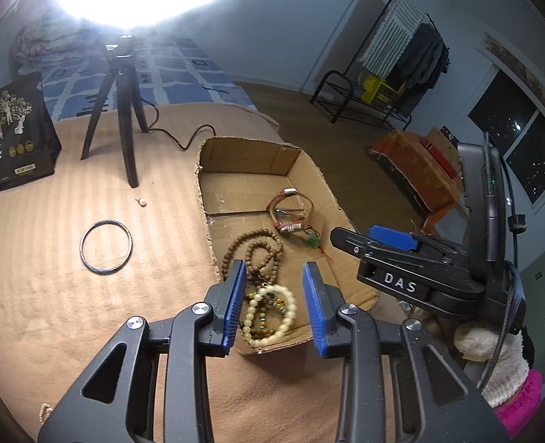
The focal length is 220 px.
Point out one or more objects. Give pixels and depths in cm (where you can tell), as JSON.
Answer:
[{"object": "tripod", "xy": [124, 121], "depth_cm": 21.3}, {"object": "bed", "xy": [40, 307]}, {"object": "cardboard box", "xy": [329, 197], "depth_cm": 30.5}]

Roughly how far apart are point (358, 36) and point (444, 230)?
76.02 inches

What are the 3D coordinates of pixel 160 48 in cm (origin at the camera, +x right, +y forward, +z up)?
(-52.4, 67.8, 78.8)

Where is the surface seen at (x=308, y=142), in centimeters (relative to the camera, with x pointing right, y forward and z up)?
(21.7, 124.2, 46.7)

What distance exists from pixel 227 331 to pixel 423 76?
2430 mm

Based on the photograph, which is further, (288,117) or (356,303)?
(288,117)

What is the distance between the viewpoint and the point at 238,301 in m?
0.09

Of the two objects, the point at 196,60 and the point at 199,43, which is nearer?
the point at 196,60

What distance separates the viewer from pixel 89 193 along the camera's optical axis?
223 millimetres

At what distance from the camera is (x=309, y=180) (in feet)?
1.10

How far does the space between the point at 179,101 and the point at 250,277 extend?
1.478 ft

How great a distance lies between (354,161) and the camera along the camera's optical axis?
1329 millimetres

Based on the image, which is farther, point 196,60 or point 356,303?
point 196,60

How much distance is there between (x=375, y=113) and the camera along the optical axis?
2328 millimetres

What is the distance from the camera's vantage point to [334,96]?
2017 mm

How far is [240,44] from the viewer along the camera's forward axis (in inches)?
48.43

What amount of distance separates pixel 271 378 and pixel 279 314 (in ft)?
0.25

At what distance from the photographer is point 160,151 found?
31.7 cm
